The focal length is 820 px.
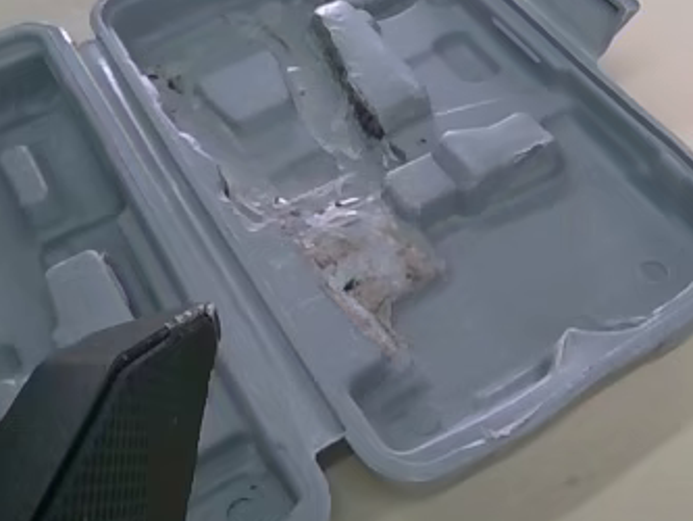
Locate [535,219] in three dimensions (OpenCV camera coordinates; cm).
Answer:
(5.4, -1.2, 22.7)

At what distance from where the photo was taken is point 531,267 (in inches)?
8.60

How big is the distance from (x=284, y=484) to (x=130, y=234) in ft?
0.283

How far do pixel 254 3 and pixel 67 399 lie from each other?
0.247m

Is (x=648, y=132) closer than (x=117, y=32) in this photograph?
Yes

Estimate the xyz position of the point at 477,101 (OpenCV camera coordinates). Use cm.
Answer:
(4.2, -5.0, 25.5)

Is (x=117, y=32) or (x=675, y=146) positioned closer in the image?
(x=675, y=146)

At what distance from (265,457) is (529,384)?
6.5 cm

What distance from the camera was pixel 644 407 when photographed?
201 mm

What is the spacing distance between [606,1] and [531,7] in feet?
0.088

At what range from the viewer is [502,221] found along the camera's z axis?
228mm

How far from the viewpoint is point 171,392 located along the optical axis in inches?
3.51

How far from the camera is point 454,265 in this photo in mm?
222

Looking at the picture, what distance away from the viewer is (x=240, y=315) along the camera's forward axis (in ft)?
0.678

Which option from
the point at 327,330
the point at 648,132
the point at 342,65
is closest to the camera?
the point at 327,330

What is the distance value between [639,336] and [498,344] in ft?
0.116

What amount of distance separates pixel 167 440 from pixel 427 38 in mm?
216

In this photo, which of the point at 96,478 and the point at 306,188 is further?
the point at 306,188

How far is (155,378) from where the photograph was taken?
3.32 inches

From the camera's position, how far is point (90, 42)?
273 mm

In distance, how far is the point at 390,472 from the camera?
7.01 inches

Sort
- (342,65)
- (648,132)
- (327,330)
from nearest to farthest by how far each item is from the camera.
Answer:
(327,330), (648,132), (342,65)

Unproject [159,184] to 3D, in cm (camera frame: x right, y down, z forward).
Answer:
(-5.2, -2.2, 23.6)
